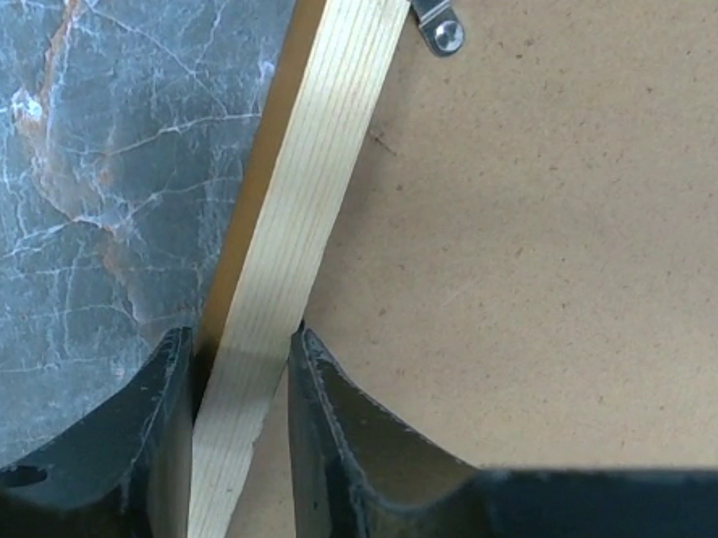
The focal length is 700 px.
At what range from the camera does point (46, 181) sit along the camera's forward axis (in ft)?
0.43

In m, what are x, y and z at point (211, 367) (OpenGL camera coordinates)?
(-0.030, -0.020, -0.137)

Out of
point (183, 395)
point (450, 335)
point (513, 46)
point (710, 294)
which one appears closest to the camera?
point (183, 395)

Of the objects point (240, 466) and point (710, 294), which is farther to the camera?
point (710, 294)

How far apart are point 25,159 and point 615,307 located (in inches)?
5.43

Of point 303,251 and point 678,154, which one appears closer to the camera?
point 303,251

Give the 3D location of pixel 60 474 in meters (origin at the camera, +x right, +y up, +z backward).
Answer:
(-0.031, -0.021, -0.069)

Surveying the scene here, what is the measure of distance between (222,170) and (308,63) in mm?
33

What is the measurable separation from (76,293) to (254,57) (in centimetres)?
6.1

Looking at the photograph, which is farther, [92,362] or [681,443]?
[681,443]

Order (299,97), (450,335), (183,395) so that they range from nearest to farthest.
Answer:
(183,395), (299,97), (450,335)

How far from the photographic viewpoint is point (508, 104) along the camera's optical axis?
0.15 metres

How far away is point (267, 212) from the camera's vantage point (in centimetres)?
12.9

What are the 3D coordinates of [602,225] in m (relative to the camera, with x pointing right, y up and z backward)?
(0.054, 0.010, -0.167)

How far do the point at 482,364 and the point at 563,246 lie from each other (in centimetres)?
3.3

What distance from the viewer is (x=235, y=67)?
136 millimetres

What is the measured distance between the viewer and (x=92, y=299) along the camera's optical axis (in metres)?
0.14

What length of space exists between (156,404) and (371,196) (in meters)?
0.07

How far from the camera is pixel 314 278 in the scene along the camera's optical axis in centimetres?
13.6

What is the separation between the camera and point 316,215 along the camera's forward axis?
13.2 centimetres

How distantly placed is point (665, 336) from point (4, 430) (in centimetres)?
16.0

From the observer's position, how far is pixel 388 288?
0.15m

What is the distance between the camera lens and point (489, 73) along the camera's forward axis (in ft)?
0.47
